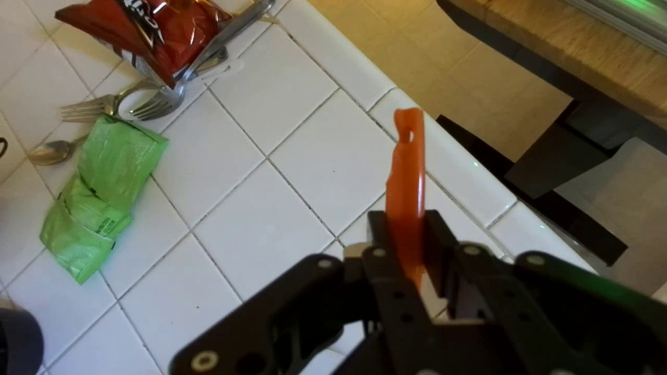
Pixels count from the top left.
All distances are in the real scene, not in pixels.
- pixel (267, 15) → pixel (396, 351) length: 43.4 centimeters
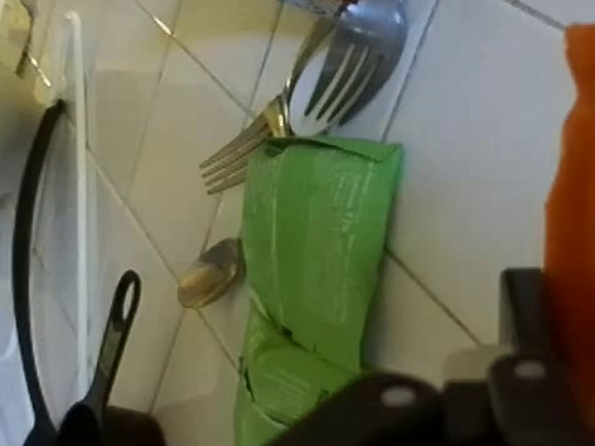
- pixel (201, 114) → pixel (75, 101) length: 20.6 centimeters
